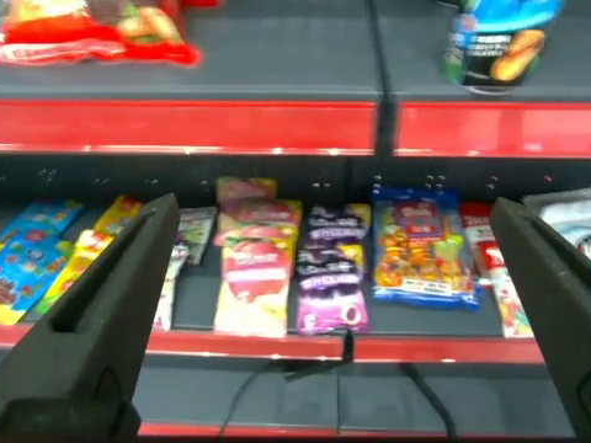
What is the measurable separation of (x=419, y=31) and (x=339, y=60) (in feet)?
0.31

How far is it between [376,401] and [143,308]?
0.95 meters

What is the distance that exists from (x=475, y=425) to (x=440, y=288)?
19.02 inches

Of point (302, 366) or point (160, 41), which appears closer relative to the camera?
point (160, 41)

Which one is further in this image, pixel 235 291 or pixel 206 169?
pixel 206 169

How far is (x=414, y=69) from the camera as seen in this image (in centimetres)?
33.2

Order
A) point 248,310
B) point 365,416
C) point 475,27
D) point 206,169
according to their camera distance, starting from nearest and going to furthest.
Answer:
point 475,27 < point 248,310 < point 206,169 < point 365,416

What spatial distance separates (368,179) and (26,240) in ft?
2.06

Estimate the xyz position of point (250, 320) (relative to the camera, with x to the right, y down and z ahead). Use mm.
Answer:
(-70, 157, 637)

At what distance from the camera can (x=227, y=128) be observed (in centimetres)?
32.6

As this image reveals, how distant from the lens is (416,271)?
0.65m

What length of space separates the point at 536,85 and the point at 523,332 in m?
0.44

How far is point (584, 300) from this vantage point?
84mm

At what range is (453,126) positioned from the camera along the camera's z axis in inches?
12.24

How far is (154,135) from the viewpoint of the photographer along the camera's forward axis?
1.087 ft

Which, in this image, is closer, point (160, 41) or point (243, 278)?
point (160, 41)

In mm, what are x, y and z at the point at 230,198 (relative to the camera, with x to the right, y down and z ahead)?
(-124, -43, 790)

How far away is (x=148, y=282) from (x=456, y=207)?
2.366 ft

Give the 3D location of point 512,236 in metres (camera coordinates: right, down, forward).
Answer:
(0.061, 0.004, 0.112)

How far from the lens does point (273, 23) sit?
40.3 cm

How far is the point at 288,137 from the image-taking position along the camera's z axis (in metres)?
0.33

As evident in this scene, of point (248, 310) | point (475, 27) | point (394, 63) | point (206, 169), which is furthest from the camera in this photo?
point (206, 169)

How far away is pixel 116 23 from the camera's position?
0.34 meters
